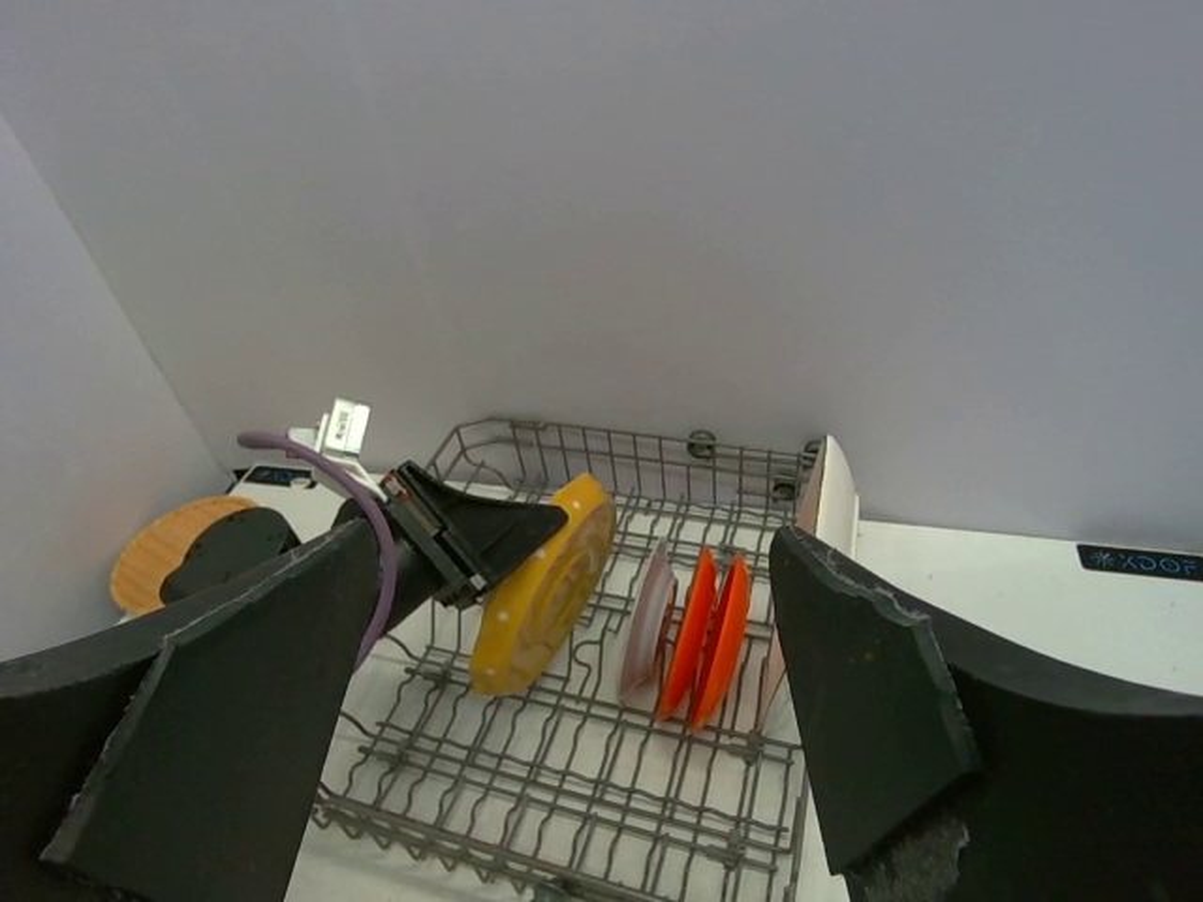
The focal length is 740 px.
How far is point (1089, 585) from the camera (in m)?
0.692
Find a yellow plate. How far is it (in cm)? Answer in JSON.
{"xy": [532, 611], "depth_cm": 51.6}
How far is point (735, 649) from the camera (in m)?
0.553
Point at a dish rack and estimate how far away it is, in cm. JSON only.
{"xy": [557, 790], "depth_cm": 60.0}
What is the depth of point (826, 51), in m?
0.516
